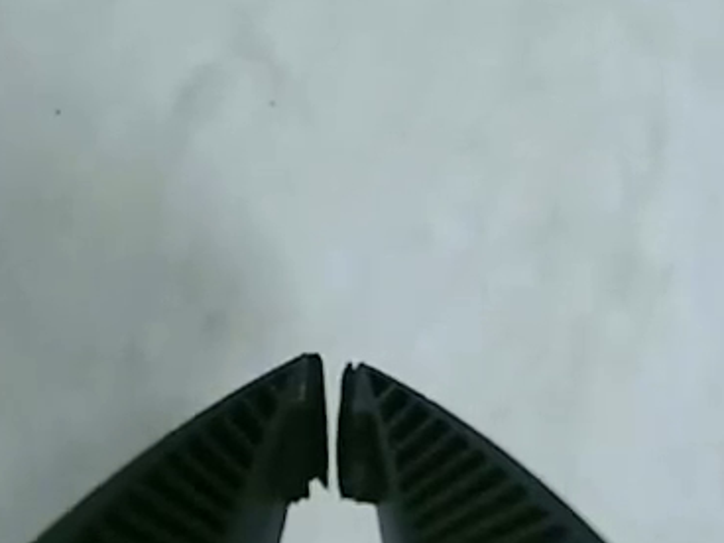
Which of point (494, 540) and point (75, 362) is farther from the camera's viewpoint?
point (75, 362)

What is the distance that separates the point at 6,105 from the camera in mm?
135

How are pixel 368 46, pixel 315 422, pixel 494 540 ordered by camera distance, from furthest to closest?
pixel 368 46 → pixel 315 422 → pixel 494 540

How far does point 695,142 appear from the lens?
15.6 cm

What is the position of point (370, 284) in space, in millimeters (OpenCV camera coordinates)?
(1, 2, 146)

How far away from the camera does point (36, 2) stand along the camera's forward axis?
0.135 m

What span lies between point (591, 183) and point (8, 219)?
95 millimetres

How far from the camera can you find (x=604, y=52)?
153 millimetres

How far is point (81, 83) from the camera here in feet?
0.449

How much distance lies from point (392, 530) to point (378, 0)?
87 millimetres

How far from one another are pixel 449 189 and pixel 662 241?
40mm

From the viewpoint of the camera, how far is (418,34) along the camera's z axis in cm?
14.7

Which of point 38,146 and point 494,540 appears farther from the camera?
point 38,146

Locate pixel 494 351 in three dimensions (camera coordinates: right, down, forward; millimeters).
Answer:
(23, 14, 150)

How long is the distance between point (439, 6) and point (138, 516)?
9.4 cm

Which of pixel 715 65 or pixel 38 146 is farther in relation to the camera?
pixel 715 65

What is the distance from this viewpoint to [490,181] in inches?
5.88

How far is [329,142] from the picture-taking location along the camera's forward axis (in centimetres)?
14.4

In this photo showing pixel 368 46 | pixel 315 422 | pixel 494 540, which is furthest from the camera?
pixel 368 46

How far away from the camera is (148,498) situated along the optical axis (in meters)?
0.100

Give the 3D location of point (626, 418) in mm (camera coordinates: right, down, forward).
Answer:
(46, 26, 155)
